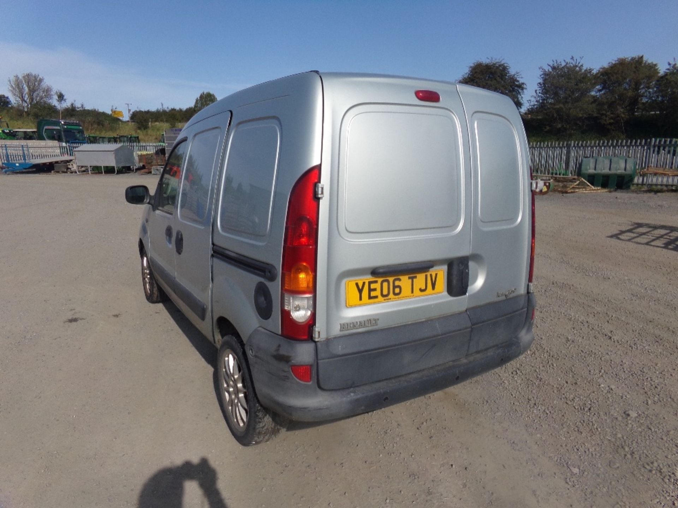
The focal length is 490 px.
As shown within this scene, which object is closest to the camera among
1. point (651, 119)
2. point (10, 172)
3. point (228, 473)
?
point (228, 473)

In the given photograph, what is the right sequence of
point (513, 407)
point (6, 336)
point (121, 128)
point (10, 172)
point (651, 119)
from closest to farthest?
point (513, 407), point (6, 336), point (10, 172), point (651, 119), point (121, 128)

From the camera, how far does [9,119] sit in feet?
181

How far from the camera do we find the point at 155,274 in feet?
15.8

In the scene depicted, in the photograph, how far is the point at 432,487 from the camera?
2.60 m

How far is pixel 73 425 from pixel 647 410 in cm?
381

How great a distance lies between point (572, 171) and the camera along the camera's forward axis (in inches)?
782

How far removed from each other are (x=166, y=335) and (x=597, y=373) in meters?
3.78

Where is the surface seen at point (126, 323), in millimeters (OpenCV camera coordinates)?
(-2179, 717, 4984)

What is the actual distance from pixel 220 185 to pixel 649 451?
300cm

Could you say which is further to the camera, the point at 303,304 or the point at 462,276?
the point at 462,276

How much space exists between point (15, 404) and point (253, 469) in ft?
6.42

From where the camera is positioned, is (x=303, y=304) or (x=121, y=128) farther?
(x=121, y=128)

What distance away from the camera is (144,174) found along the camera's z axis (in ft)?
84.0

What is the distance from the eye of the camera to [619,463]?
2732 millimetres

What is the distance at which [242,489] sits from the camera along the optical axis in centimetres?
262

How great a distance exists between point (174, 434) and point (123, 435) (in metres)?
0.33

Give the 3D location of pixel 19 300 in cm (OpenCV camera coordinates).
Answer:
(-373, 54, 567)

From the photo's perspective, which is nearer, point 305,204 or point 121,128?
point 305,204

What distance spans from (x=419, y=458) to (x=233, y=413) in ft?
3.86

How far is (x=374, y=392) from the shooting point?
254cm

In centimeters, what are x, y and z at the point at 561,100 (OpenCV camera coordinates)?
(1656, -1145, 3603)

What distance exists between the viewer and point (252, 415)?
280 centimetres
